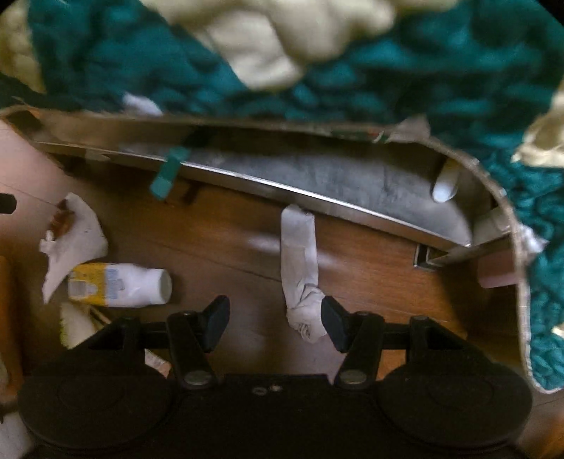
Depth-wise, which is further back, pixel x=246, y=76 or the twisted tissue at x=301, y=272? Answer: Out of pixel x=246, y=76 and the twisted tissue at x=301, y=272, the one further from the camera is the twisted tissue at x=301, y=272.
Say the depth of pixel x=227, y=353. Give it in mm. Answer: The depth of pixel x=227, y=353 is 276 millimeters.
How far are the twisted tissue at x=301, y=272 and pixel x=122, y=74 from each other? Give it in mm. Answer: Measured in 3D, the distance from the twisted tissue at x=301, y=272 to pixel x=122, y=74 is 245 millimeters.
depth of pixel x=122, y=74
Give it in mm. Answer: Measured from the camera, pixel x=122, y=74 is 81 millimeters away.
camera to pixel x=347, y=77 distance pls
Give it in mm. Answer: Pixel x=347, y=77 lies at roughly 77 millimeters from the camera.
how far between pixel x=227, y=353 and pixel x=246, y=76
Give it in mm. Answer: Straight-line distance, pixel x=227, y=353 to pixel x=246, y=76: 275 millimeters.
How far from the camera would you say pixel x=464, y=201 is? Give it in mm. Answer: Seen from the camera, pixel x=464, y=201 lies at a depth of 201 millimeters.
